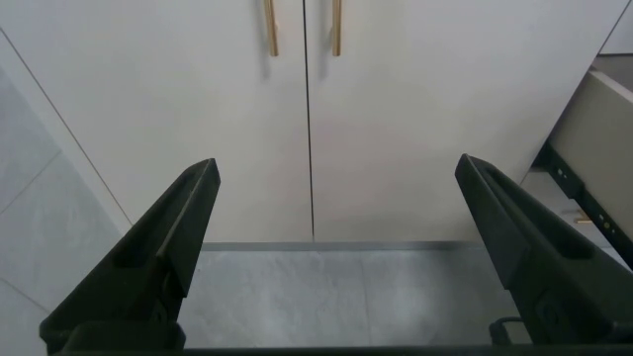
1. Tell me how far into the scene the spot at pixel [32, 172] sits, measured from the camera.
48.7 cm from the camera.
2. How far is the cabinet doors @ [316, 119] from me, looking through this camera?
46.7 cm or so.
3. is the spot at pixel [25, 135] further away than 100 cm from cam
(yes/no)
No
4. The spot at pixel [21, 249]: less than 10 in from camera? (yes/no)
No
